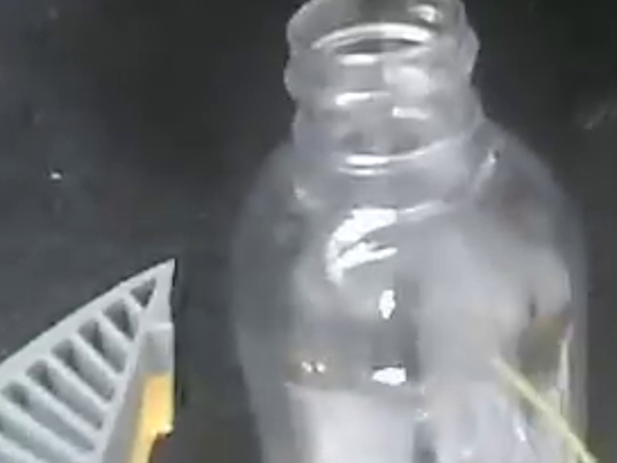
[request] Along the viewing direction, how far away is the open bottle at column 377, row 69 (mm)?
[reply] It's about 107 mm away.
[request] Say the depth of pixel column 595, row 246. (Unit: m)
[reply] 0.15 m.
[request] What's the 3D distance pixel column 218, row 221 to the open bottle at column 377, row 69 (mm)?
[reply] Around 40 mm.
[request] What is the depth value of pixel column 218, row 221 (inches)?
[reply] I'd estimate 5 in.
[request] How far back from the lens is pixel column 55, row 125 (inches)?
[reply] The camera is 5 in from pixel column 55, row 125.
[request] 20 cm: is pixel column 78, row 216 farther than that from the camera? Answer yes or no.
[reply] No.
